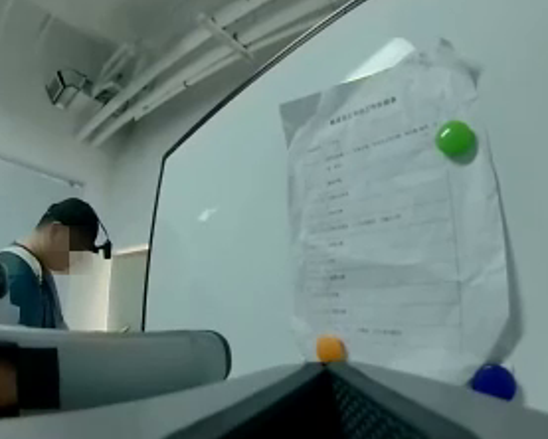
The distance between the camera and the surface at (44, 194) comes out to 2752mm.
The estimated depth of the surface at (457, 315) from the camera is 185mm.
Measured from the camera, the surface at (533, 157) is 161mm away.
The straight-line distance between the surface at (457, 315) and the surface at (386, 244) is 83mm.
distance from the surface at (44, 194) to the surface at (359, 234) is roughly 3488mm
